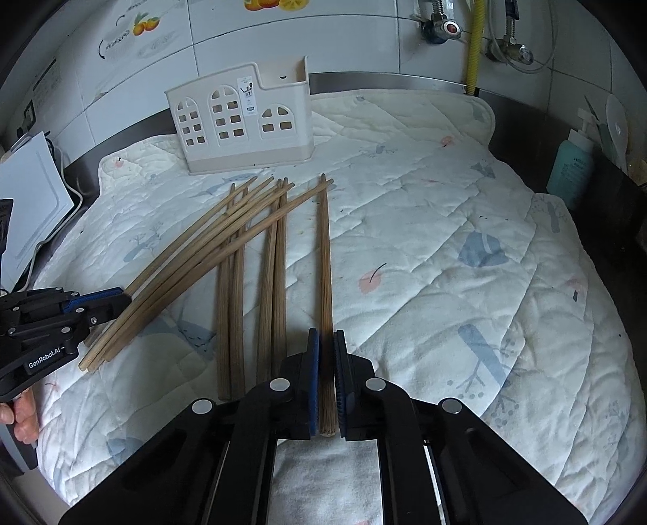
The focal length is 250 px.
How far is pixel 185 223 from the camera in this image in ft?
0.728

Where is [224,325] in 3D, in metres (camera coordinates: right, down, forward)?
(-0.058, 0.030, 0.136)

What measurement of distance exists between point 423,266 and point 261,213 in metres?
0.144

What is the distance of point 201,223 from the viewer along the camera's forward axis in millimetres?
216

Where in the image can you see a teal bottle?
(570, 170)

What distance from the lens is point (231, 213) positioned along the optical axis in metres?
0.217

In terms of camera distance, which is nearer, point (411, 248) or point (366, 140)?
point (411, 248)

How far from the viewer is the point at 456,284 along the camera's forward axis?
5.71 inches

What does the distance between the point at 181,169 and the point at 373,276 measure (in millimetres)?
372

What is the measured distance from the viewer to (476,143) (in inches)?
12.52

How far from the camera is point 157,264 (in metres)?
0.181

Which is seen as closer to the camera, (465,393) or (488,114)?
(465,393)

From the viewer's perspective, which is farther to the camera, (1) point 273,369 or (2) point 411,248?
(2) point 411,248

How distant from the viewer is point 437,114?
0.976 feet

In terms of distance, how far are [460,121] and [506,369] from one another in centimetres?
37.7

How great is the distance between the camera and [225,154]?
285mm

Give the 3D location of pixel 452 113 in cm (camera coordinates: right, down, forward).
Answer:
(20.3, -25.3, 29.1)

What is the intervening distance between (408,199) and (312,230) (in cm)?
9.8
